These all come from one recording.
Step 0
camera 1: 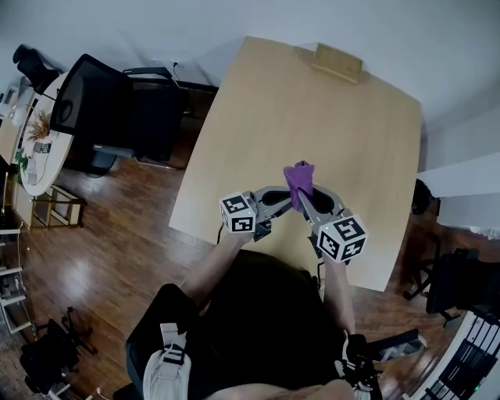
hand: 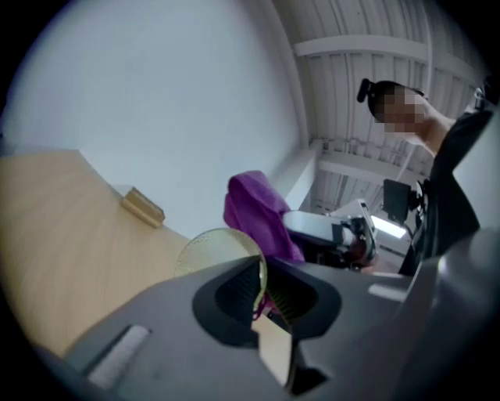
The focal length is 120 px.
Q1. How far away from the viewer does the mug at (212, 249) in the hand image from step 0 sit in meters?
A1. around 0.11 m

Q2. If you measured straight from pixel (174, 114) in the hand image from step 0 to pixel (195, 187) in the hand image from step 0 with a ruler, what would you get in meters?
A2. around 0.46 m

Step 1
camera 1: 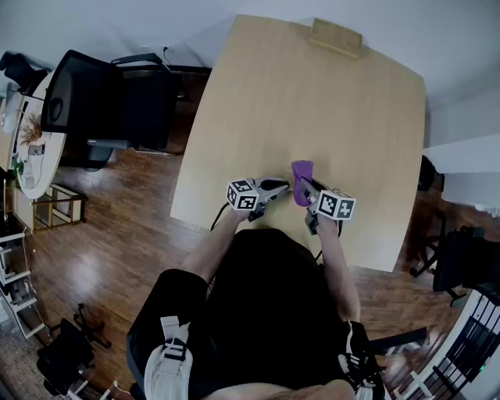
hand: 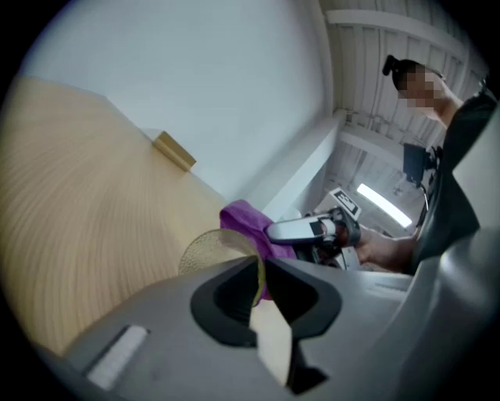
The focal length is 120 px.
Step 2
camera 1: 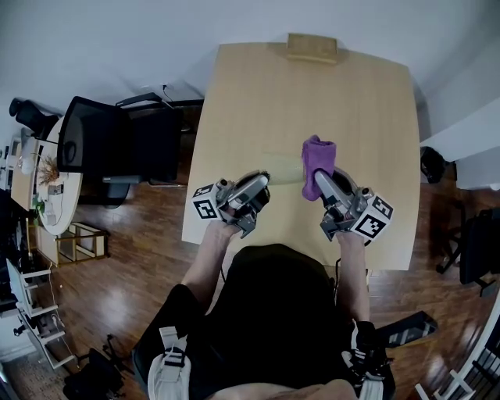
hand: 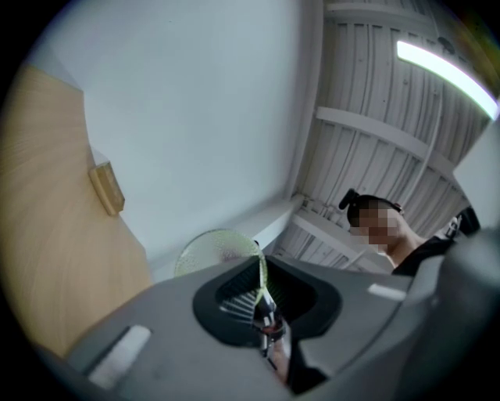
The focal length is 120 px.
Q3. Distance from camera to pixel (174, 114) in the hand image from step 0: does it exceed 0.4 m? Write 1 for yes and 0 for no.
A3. 1

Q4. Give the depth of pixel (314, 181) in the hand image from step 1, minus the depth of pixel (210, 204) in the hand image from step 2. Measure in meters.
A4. 1.57 m

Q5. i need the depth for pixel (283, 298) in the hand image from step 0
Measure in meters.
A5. around 0.08 m

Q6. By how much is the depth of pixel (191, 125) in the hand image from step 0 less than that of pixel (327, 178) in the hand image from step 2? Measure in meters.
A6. 1.00 m

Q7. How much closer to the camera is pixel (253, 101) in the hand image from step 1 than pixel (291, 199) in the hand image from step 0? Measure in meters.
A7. 0.65 m

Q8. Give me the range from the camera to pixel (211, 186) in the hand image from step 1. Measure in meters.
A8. around 0.89 m

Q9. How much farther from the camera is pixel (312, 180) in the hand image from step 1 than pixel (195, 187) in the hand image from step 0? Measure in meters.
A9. 1.65 m

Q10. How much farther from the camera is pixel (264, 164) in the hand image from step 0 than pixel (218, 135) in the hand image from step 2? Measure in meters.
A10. 0.47 m

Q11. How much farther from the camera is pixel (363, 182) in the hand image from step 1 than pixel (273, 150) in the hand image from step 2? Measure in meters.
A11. 0.94 m

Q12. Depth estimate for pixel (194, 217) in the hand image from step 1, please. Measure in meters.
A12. around 0.27 m

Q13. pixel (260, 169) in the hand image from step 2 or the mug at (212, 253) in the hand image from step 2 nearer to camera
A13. the mug at (212, 253) in the hand image from step 2

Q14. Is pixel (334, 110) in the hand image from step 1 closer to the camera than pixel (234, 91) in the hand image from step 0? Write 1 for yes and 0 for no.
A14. 0

